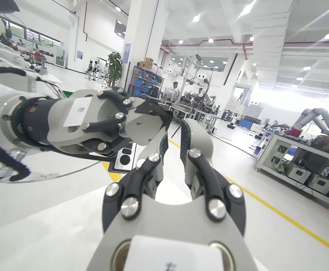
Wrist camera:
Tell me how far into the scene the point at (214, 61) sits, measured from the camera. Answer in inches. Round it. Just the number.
248
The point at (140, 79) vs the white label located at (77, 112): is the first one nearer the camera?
no
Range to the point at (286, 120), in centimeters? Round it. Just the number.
504
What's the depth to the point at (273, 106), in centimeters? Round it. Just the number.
557
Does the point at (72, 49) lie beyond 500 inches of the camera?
no
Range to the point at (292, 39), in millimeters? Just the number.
3874
